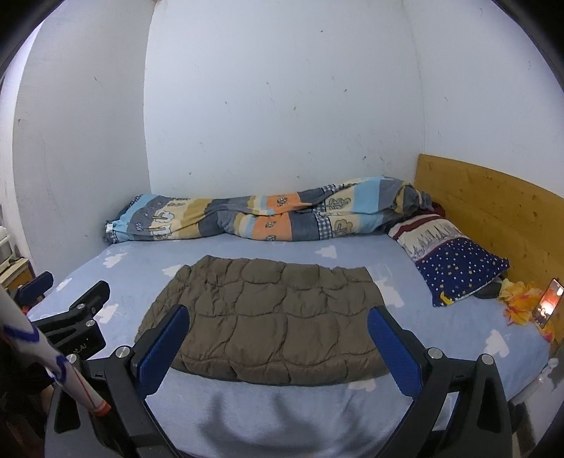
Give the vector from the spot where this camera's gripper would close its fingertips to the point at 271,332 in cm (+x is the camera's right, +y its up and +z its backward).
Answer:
(-1.3, -12.4, -23.5)

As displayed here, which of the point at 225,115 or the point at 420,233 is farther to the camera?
the point at 225,115

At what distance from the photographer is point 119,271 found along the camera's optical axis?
712 millimetres

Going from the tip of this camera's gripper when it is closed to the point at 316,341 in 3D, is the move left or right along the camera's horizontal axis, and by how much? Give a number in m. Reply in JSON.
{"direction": "right", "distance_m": 0.066}

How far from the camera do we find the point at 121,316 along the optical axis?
492 millimetres

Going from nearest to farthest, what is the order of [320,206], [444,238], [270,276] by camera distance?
[270,276], [444,238], [320,206]

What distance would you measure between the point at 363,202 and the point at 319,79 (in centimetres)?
85.0

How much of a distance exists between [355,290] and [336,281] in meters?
0.056

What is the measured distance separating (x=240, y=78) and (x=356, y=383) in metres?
1.546

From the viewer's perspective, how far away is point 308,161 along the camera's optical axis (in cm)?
128.2

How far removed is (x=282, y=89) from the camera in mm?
1088

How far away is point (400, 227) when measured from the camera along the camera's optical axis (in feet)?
2.932

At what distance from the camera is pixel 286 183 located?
1.351 metres

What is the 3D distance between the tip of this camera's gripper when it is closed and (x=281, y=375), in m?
0.275

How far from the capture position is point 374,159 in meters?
1.235

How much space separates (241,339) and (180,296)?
208 millimetres

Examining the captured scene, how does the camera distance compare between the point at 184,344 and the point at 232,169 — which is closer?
the point at 184,344

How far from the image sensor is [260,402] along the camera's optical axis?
316mm

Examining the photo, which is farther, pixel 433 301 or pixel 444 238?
pixel 444 238

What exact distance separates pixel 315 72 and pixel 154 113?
1136mm

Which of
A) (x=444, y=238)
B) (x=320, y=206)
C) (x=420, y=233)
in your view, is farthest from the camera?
(x=320, y=206)

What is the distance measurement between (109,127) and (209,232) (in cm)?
94.4

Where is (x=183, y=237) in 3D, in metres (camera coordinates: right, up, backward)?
(-0.460, 0.024, -0.981)

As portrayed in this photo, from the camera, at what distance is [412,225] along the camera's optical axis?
2.832ft

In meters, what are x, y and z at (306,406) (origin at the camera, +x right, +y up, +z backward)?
(0.050, -0.290, -0.303)

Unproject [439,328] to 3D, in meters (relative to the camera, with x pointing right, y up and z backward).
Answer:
(0.418, -0.223, -0.412)

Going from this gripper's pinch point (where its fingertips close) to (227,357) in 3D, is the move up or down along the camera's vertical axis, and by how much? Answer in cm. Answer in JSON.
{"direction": "down", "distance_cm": 16.3}
